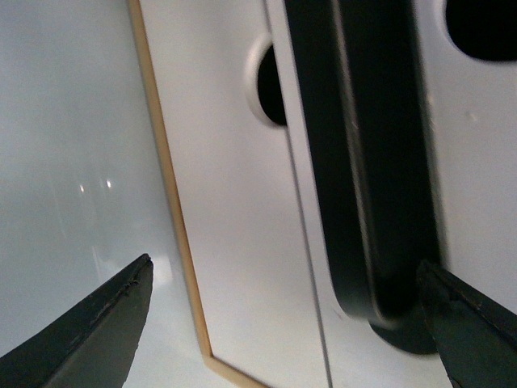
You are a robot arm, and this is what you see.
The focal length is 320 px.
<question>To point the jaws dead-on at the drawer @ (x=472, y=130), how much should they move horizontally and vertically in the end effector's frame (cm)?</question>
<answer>5.2 cm to the right, 4.2 cm up</answer>
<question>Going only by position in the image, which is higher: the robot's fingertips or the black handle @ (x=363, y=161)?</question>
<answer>the black handle @ (x=363, y=161)</answer>
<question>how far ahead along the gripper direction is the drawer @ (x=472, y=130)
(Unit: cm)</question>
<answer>1.1 cm</answer>
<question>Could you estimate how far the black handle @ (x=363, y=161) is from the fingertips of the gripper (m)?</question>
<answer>0.041 m</answer>
